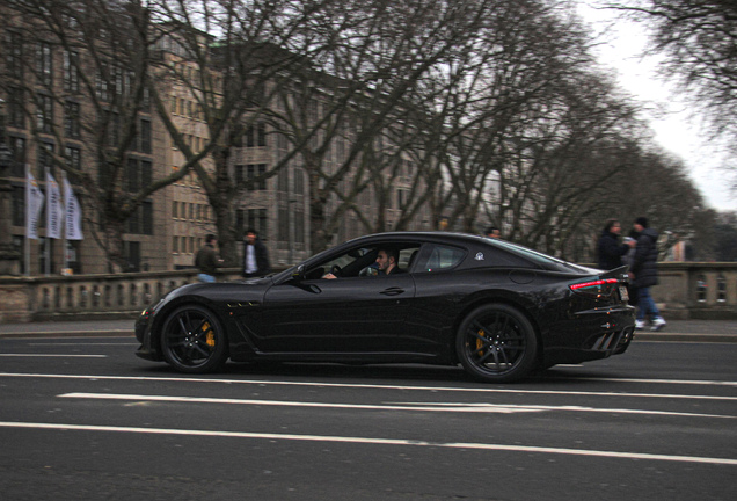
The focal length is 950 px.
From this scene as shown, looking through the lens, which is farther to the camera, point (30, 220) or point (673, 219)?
point (673, 219)

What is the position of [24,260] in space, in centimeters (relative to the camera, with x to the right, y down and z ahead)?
(-2041, 59, 5653)

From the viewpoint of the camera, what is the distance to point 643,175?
191 ft

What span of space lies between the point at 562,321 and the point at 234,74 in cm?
2203

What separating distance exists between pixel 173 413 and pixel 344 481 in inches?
96.9

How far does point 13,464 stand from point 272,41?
23.4 m

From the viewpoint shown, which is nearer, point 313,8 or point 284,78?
point 313,8

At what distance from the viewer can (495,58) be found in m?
34.4

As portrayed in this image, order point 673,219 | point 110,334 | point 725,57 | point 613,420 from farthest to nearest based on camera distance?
point 673,219, point 725,57, point 110,334, point 613,420

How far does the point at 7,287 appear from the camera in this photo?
79.5 feet

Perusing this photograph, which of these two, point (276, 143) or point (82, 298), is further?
point (276, 143)

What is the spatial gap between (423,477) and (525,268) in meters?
3.91

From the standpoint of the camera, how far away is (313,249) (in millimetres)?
33281

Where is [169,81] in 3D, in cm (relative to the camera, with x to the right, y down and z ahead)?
(-702, -596, 3362)

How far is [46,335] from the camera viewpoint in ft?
61.8

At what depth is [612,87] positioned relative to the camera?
42.8 meters

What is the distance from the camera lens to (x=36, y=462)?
536cm

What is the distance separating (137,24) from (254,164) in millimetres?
54227

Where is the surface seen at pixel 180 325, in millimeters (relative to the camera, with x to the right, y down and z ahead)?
(-1875, 744, 9477)

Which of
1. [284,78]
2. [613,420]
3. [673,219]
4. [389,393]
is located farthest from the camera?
[673,219]

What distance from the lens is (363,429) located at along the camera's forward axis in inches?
247

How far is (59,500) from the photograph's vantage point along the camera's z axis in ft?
14.9

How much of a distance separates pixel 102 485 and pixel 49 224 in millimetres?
30246
